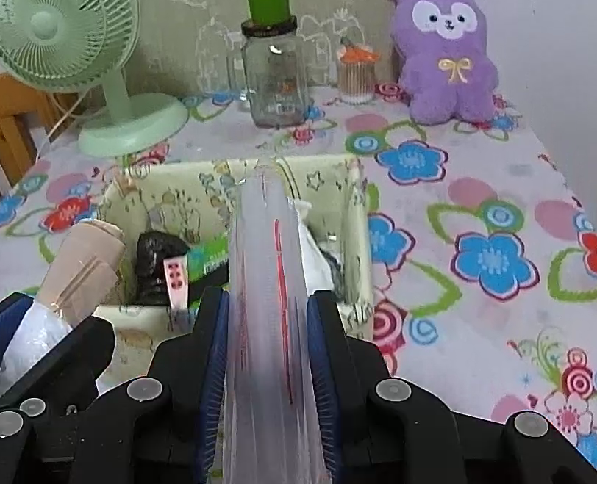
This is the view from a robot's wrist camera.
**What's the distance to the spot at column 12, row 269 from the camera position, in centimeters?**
42.1 cm

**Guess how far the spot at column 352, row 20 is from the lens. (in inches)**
24.6 in

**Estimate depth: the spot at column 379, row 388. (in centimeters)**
8.4 cm

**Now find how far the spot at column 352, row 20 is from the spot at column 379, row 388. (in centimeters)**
65.5 cm

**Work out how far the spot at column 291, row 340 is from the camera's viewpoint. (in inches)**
4.3 in

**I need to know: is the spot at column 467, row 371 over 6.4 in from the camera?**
yes

